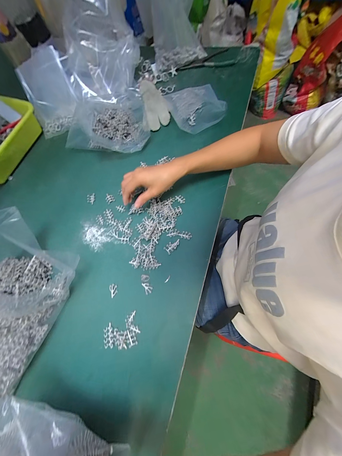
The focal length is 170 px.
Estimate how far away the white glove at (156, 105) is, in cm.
50.8
